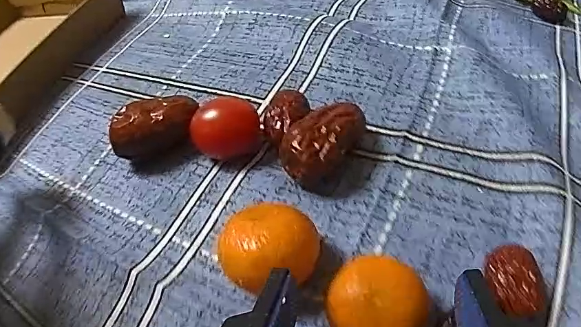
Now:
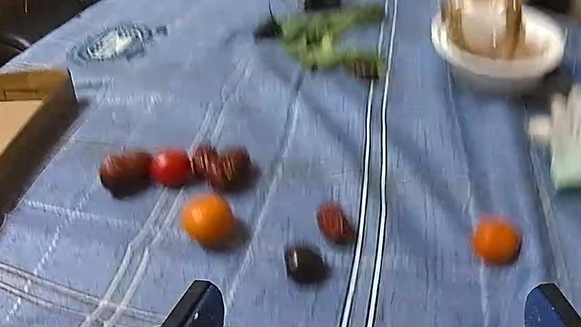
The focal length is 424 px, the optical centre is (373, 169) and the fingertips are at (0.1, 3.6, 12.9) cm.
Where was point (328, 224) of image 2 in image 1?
[507, 285]
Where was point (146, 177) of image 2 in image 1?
[185, 144]
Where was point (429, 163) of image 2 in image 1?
out of view
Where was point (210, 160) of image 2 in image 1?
[293, 123]
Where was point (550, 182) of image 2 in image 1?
out of view
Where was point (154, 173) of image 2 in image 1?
[198, 138]
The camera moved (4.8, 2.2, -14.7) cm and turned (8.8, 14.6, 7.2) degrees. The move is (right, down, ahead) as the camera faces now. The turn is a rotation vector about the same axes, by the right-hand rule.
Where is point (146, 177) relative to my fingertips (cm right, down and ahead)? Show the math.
Same point in image 1: (185, 144)
Lens distortion: too large to triangulate
Estimated depth: about 30.7 cm
Right of the camera: about -18.2 cm
Down from the camera: about 0.7 cm
Offset = (right, down, depth) - fingertips = (-18.2, 0.7, 30.7) - (0.1, 3.6, 12.9) = (-18.3, -2.9, 17.8) cm
Would the fingertips close on that exact spot? no
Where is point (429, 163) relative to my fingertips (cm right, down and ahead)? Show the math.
Same point in image 1: out of view, so can't triangulate
Estimated depth: about 35.5 cm
Right of the camera = (x - centre x) * depth / focal length = (429 - 373) * 35.5 / 424 = 4.7 cm
Down from the camera = (y - centre y) * depth / focal length = (163 - 169) * 35.5 / 424 = -0.5 cm
Offset = (right, down, depth) - fingertips = (4.7, -0.5, 35.5) - (0.1, 3.6, 12.9) = (4.6, -4.1, 22.6) cm
Would the fingertips close on that exact spot? no
